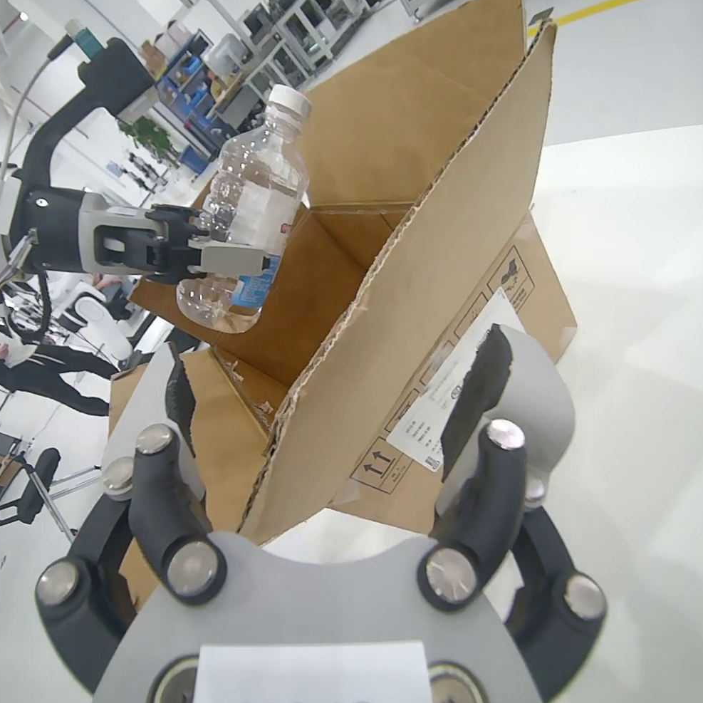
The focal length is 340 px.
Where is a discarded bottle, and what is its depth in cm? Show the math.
Pixel: (258, 185)
Edges: (210, 328), (291, 88)
Size in pixels = sqrt((291 - 210)^2 + (328 - 88)^2) = 253 px
Real size ≈ 18.1 cm
Distance from the camera = focal length * real size / size in pixels = 340 * 18.1 / 253 = 24.3 cm
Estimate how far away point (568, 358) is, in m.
0.296
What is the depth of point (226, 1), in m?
4.294
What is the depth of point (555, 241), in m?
0.361
